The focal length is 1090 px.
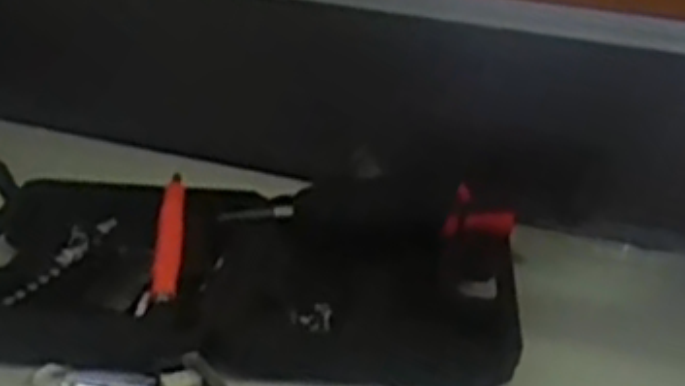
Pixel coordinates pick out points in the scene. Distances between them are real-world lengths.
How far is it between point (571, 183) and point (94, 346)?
34.6 cm

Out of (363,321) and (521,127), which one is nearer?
(363,321)

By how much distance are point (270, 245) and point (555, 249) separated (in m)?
0.21

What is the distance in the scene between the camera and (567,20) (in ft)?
2.39

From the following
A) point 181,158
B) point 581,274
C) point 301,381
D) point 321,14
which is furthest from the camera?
point 181,158

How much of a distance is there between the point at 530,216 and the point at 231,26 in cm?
27.0

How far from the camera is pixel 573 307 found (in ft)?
2.24

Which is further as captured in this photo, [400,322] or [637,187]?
[637,187]

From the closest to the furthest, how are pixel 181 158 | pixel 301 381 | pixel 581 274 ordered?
pixel 301 381, pixel 581 274, pixel 181 158

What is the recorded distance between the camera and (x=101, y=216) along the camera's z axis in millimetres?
751

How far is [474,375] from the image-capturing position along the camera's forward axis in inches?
23.39

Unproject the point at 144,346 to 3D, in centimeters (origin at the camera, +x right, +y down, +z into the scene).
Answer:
(-10.7, 8.3, 59.6)

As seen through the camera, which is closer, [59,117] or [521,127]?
[521,127]

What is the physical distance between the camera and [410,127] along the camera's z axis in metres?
0.82

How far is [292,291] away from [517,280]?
0.16 metres

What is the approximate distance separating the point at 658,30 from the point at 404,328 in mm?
265

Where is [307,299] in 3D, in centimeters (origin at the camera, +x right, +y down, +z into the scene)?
(-2.1, 6.4, 65.1)

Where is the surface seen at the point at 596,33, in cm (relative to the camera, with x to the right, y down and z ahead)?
(17.1, -10.7, 72.3)

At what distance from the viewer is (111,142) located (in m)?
0.97

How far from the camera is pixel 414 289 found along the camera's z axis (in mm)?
665

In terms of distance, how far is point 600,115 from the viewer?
2.357ft

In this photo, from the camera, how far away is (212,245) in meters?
0.70

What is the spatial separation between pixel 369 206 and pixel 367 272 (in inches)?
2.47
